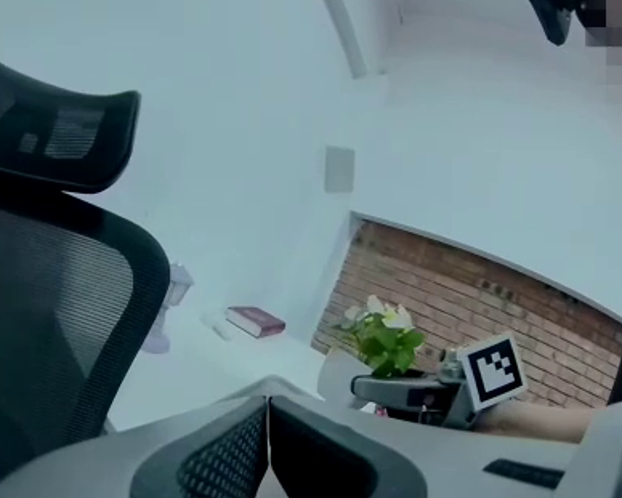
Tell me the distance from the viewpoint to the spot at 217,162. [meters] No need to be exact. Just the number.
0.62
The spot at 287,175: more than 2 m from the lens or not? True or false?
False.
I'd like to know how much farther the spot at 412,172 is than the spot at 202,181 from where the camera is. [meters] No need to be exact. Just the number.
0.61
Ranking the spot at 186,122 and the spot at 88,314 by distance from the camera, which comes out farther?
spot at 186,122
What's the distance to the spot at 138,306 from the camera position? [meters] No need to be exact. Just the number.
0.23
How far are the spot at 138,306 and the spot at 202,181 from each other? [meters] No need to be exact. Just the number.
0.45
